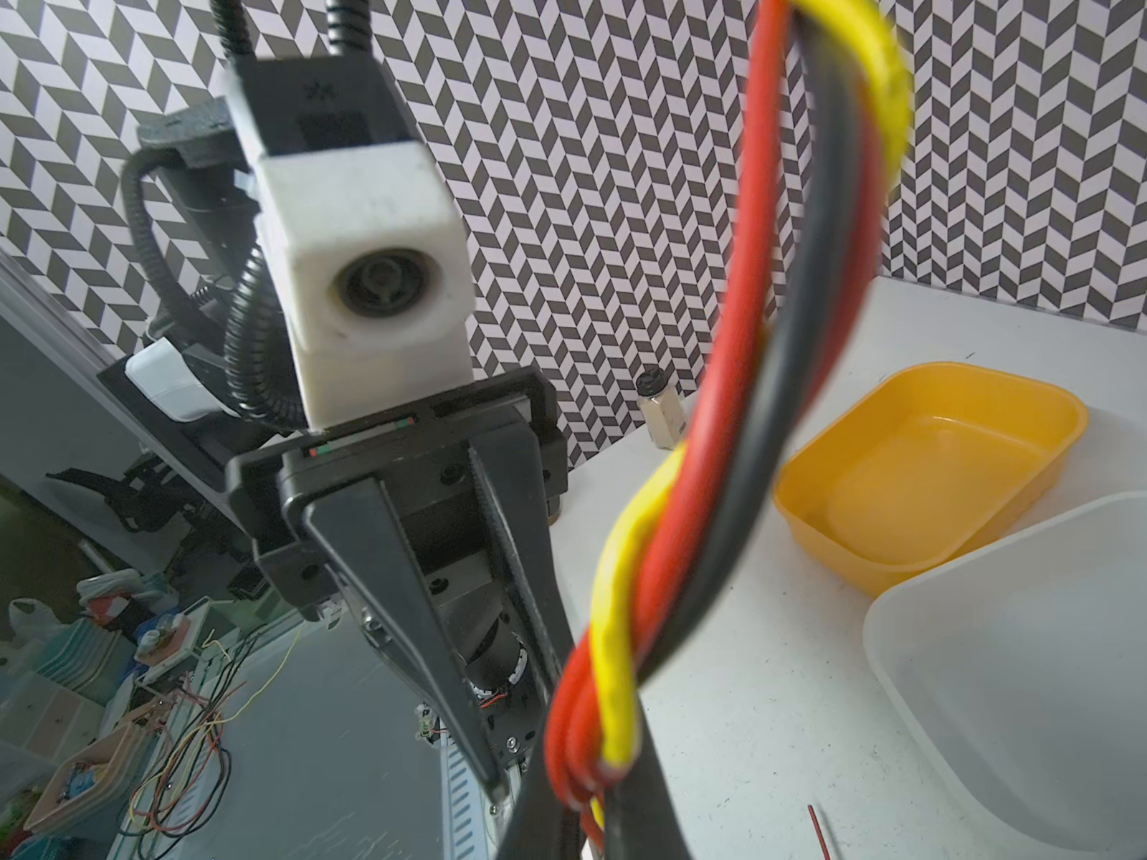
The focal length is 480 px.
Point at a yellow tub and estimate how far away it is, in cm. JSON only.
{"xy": [912, 481], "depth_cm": 51.0}
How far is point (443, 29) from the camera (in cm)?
53.5
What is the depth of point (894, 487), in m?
0.51
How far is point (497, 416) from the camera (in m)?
0.16
